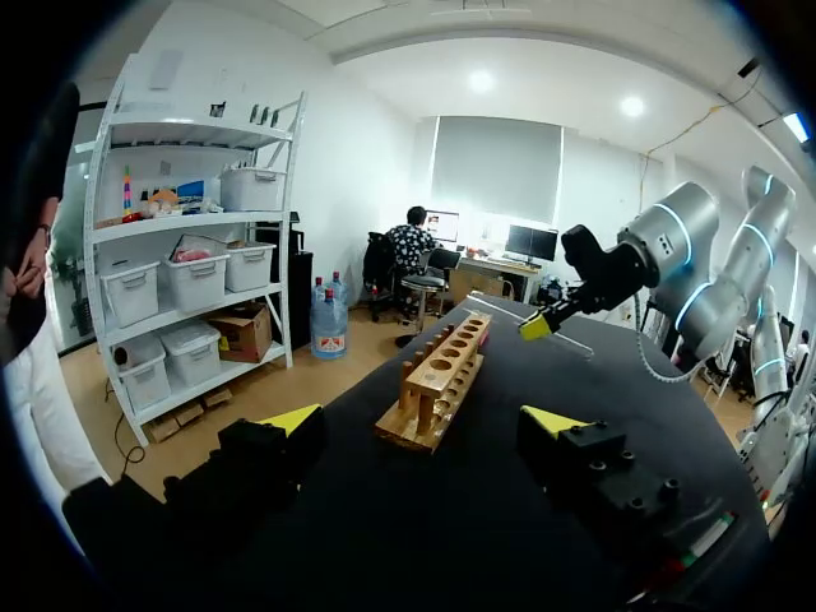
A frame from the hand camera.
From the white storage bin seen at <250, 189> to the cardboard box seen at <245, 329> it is 29.2 inches.
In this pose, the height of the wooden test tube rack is 3.3 inches.
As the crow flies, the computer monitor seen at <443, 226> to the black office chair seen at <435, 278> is 45.0 inches.
